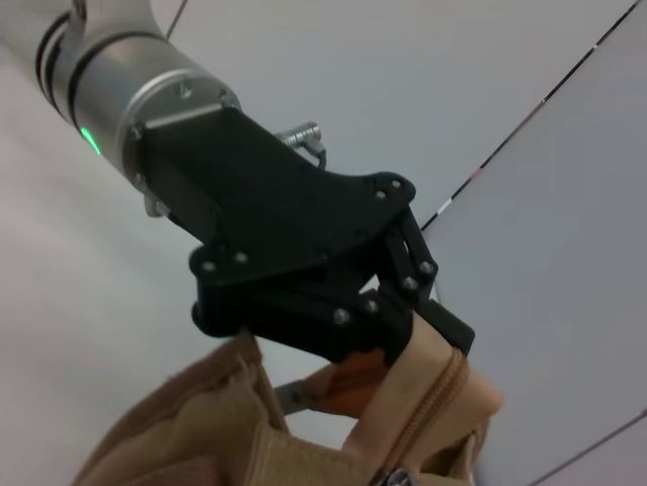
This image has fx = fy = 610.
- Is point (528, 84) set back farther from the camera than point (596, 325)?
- yep
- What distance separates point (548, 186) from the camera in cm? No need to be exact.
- Maybe 66cm.
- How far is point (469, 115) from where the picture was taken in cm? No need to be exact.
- It's roughly 74cm from the lens.
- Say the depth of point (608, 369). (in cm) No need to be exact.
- The camera is 49cm from point (608, 369).
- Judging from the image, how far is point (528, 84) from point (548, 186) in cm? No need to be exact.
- The distance is about 13cm.
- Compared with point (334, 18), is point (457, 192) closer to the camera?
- nope
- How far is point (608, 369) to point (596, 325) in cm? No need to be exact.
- approx 4cm
